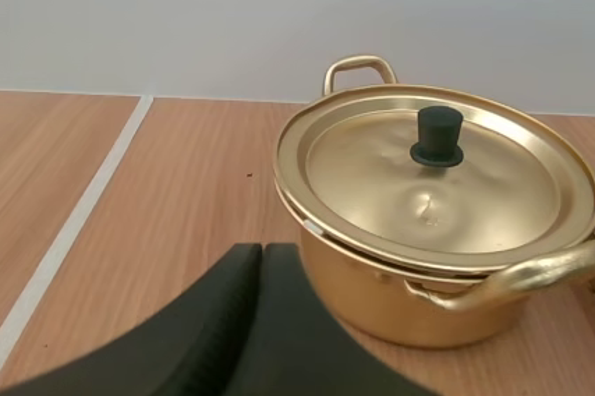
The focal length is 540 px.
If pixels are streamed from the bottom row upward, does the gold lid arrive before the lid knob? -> Yes.
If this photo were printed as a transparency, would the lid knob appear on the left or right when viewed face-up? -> Right.
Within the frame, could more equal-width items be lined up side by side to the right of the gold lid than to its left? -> No.
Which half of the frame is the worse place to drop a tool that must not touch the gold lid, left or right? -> Right.
